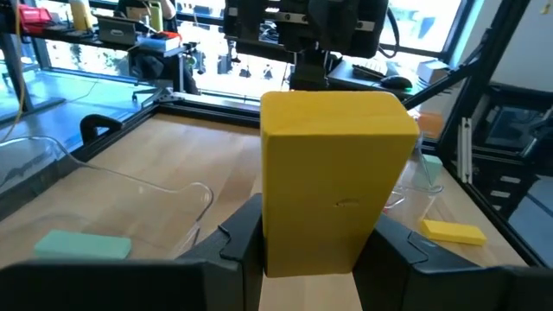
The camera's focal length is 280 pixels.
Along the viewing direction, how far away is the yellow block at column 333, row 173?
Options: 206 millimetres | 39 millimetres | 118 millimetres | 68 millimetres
68 millimetres

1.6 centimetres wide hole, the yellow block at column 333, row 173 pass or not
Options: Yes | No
No

